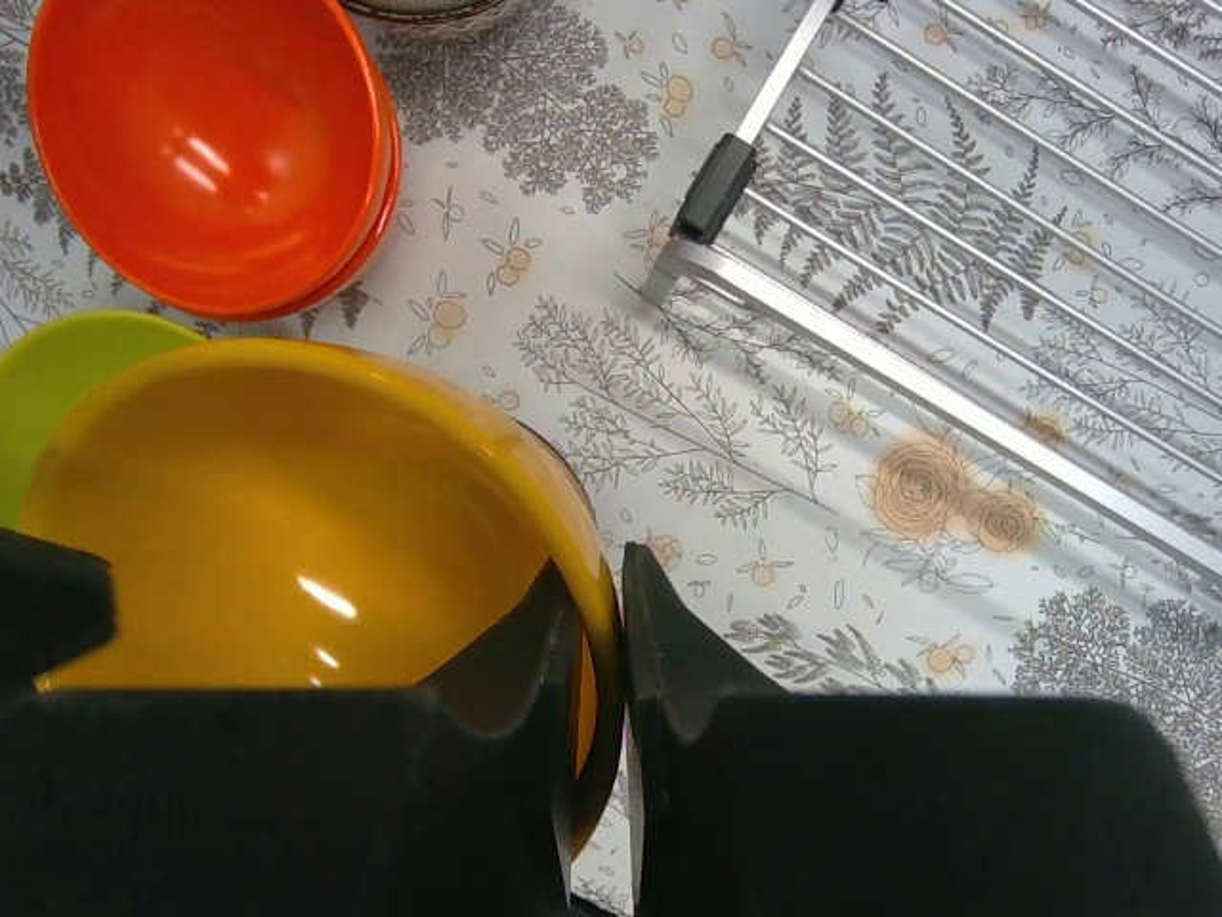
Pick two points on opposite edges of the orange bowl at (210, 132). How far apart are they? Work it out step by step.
True size ≈ 11.2 cm
Opposite edges: (42, 159), (388, 159)
Size in the image = 388 - 42 = 346 px
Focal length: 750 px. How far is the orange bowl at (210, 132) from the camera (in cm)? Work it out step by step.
Distance from the camera = focal length · true size / size in the image = 750 · 11.2 / 346 = 24.3 cm
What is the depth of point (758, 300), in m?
0.22
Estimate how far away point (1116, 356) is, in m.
0.32
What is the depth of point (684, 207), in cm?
22.6
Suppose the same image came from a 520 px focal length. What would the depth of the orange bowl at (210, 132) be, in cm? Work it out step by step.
Distance from the camera = focal length · true size / size in the image = 520 · 11.2 / 346 = 16.8 cm
